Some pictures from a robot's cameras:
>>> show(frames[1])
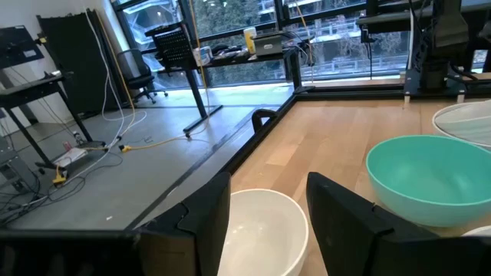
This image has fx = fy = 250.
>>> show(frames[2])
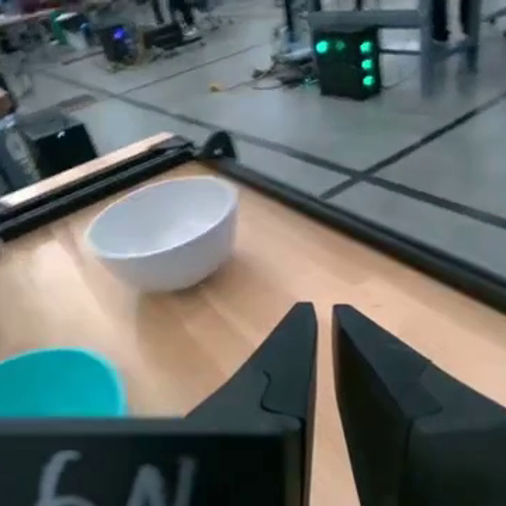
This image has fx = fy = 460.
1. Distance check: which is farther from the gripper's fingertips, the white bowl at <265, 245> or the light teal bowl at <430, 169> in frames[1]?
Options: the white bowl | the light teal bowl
the light teal bowl
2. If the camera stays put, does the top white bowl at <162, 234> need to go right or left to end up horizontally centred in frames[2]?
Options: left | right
right
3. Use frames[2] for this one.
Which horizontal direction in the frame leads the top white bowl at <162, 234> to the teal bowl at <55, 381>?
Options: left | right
left
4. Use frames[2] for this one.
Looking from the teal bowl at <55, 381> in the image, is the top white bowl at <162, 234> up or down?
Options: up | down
up
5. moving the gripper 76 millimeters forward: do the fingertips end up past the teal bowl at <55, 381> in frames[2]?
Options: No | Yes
No
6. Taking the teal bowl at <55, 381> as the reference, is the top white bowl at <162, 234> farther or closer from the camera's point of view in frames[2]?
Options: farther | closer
farther
